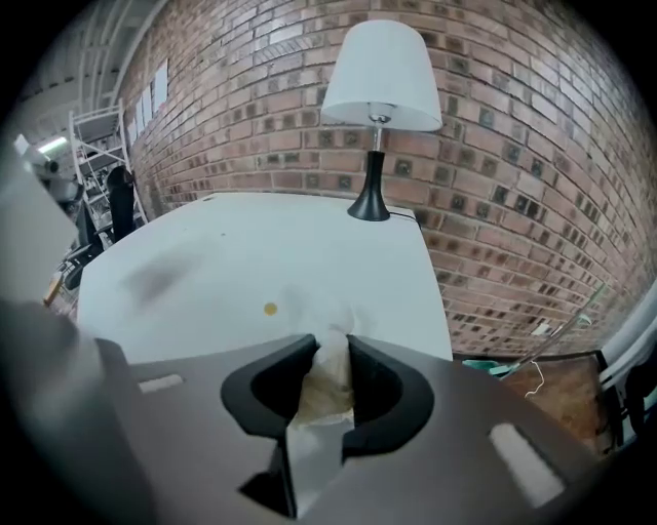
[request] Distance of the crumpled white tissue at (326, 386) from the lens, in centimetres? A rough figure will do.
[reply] 8
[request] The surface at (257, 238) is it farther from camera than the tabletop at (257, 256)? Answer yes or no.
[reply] yes
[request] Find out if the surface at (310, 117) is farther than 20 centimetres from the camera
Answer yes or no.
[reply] yes
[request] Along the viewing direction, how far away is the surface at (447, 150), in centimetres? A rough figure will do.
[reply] 28
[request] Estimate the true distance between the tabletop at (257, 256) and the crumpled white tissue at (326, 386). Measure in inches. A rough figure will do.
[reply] 7
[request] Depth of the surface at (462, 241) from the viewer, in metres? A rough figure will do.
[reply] 0.38
